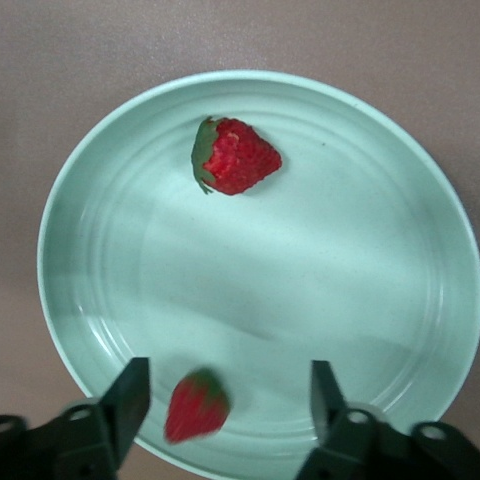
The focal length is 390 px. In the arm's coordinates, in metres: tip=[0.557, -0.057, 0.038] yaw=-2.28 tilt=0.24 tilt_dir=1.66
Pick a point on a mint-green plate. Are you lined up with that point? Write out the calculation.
Mint-green plate: at (431, 240)
Going straight down, the gripper lands at: (246, 345)
Error right in the image ≈ 0.082 m
Error up in the image ≈ 0.061 m
Image right, in the arm's axes = (cos(yaw), sin(yaw)) = (cos(-2.28), sin(-2.28)) = (-0.651, -0.759)
Image up, in the arm's axes = (-sin(yaw), cos(yaw)) = (0.759, -0.651)
Move = error right * image right + error up * image up = 0.082 * (-0.651, -0.759) + 0.061 * (0.759, -0.651) = (-0.007, -0.102) m
Target = tip + move = (0.557, -0.057) + (-0.007, -0.102) = (0.550, -0.159) m
Length of the move = sqrt((-0.007)^2 + (-0.102)^2) = 0.102 m
Lined up (within 0.02 m)? 0.102 >= 0.02, so no
